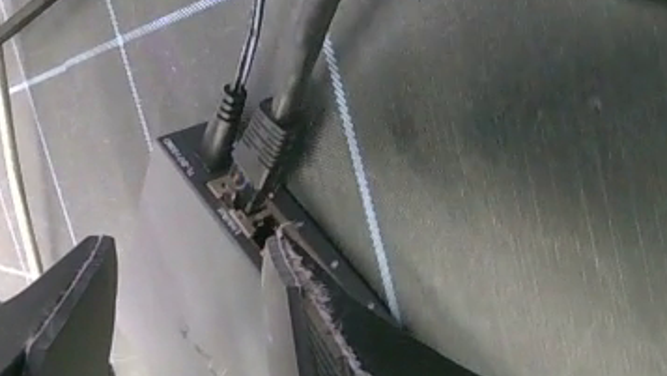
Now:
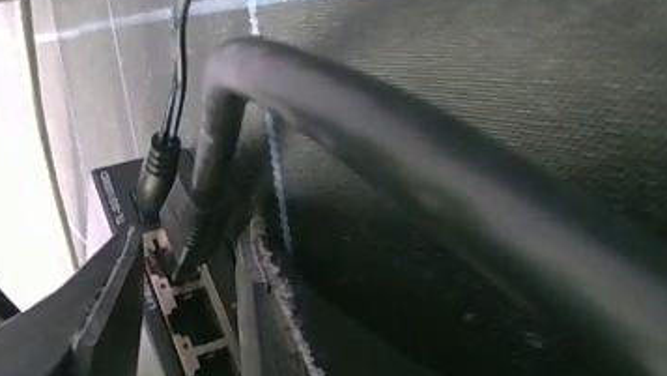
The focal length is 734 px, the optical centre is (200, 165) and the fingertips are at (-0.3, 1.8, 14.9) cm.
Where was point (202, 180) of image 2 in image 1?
[288, 99]
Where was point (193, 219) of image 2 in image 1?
[275, 141]
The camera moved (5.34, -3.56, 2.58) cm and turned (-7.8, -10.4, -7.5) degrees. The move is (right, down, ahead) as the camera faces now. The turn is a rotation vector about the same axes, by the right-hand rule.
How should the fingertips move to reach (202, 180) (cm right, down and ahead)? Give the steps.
In image 1: (288, 99)
Lens distortion: small
With the camera's turn undone = (288, 99) rotated by (7.8, 10.4, 7.5) degrees = (446, 14)
Disparity in x = 446 − 202 = 244 px
Pixels from centre = 446 − 200 = 246 px
Depth = (focal length × move right − pixels from centre × move ahead) / disparity = (734 × 5.34 − 246 × 2.58) / 244 = (3919.56 − 634.68) / 244 = 3284.88 / 244 = 13.5 cm
Right of the camera = (x − centre x) × depth / focal length = (202 − 200) × 13.5 / 734 = 0.0 cm
Down from the camera = (y − centre y) × depth / focal length = (180 − 165) × 13.5 / 734 = 0.3 cm
From the fingertips = (right, down, depth) − fingertips = (0.0, 0.3, 13.5) − (-0.3, 1.8, 14.9) = (0.3, -1.5, -1.4) cm
Is that point where the fingertips would close? no
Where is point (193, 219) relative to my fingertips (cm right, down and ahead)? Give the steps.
In image 1: (275, 141)
Lens distortion: small
With the camera's turn undone = (275, 141) rotated by (7.8, 10.4, 7.5) degrees = (425, 57)
Disparity in x = 425 − 193 = 232 px
Pixels from centre = 425 − 200 = 225 px
Depth = (focal length × move right − pixels from centre × move ahead) / disparity = (734 × 5.34 − 225 × 2.58) / 232 = (3919.56 − 580.5) / 232 = 3339.06 / 232 = 14.4 cm
Right of the camera = (x − centre x) × depth / focal length = (193 − 200) × 14.4 / 734 = -0.1 cm
Down from the camera = (y − centre y) × depth / focal length = (219 − 165) × 14.4 / 734 = 1.1 cm
From the fingertips = (right, down, depth) − fingertips = (-0.1, 1.1, 14.4) − (-0.3, 1.8, 14.9) = (0.2, -0.7, -0.5) cm
Is that point where the fingertips would close? yes
